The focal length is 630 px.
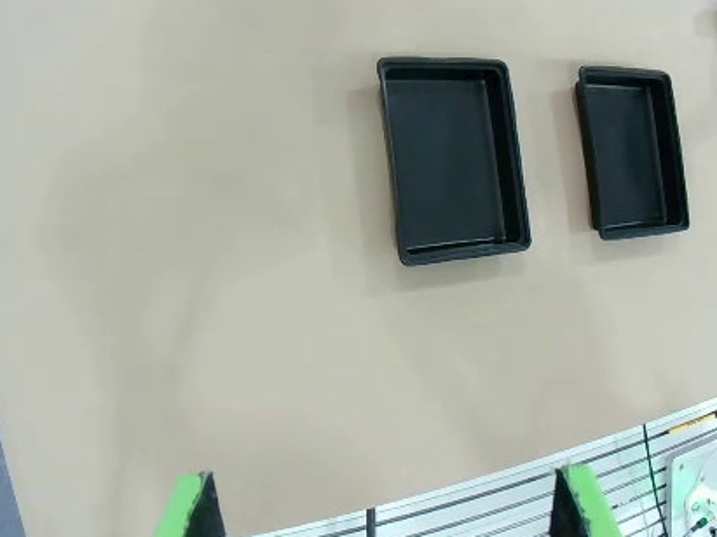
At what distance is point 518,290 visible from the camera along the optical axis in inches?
24.61

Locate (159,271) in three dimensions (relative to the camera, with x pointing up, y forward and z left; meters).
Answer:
(-0.002, 0.517, 0.169)

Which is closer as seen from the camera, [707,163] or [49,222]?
[49,222]

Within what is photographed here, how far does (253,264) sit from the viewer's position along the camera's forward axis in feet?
1.780

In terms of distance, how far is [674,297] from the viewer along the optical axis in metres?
0.695

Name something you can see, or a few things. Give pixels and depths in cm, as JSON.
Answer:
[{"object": "counter", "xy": [177, 246], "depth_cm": 52.2}]

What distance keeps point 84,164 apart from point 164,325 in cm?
15.4

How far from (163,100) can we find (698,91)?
650 millimetres

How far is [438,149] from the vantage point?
23.52 inches

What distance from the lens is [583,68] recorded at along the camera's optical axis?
2.035 feet

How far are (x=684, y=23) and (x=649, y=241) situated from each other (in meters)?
0.311

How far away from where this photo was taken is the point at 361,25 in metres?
0.575

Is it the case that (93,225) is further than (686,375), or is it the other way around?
(686,375)

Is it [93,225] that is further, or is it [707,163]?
[707,163]

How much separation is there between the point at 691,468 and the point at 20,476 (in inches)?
36.52

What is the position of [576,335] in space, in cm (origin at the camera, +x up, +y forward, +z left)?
(-7.2, 64.8, -23.5)

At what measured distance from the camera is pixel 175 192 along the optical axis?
522 mm

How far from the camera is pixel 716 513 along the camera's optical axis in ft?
2.722
